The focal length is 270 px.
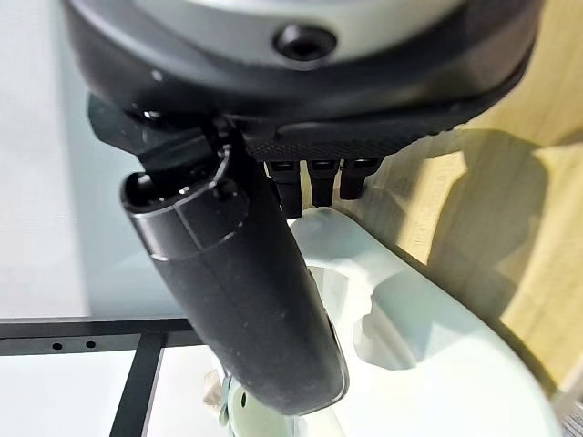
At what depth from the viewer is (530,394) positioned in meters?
0.076

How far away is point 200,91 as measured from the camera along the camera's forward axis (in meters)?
0.046

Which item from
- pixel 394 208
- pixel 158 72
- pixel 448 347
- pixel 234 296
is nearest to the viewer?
pixel 158 72

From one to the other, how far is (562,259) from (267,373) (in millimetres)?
95

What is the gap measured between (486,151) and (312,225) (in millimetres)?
86

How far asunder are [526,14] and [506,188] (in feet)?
0.238

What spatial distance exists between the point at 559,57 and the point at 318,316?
0.110m

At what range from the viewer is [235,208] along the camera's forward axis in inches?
2.25

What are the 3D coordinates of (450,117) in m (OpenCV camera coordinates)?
(0.033, -0.022, 0.057)

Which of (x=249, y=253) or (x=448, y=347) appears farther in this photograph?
(x=448, y=347)

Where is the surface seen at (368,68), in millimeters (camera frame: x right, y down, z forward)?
(13, -26, 46)

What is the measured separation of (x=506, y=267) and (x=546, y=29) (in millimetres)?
80

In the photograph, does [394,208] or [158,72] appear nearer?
[158,72]

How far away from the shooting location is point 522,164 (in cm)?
9.6

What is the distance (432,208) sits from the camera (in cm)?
13.2

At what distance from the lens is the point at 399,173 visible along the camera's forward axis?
15.5 centimetres

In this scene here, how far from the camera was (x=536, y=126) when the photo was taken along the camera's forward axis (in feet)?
0.301

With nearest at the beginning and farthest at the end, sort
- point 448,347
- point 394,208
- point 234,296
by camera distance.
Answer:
point 234,296
point 448,347
point 394,208

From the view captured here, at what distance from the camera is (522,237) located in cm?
9.4

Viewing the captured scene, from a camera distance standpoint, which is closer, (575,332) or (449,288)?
(575,332)

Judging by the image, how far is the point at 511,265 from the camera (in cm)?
9.7

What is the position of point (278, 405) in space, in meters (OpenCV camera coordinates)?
(-0.004, 0.060, 0.092)

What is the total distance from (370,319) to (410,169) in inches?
3.18
